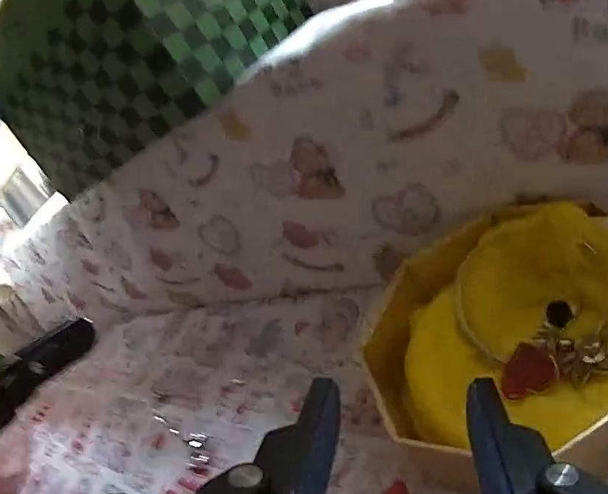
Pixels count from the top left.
Operator: Is pixel (310,198) or is pixel (108,393) the farther one from the camera?
(a) pixel (310,198)
(b) pixel (108,393)
Robot: b
Operator: the depth at pixel (372,439)?
(a) 10.8 inches
(b) 7.3 inches
(c) 23.3 inches
(d) 15.8 inches
Robot: b
Operator: Tell me if pixel (555,86) is beyond 3 inches from the camera.
(a) Yes
(b) No
Robot: a
Operator: Range to pixel (97,314)?
(a) 19.1 inches
(b) 40.0 inches
Robot: a
Operator: How far is pixel (442,448) from where the picture was taken?
(a) 3.1 inches
(b) 4.8 inches
(c) 2.1 inches
Robot: b
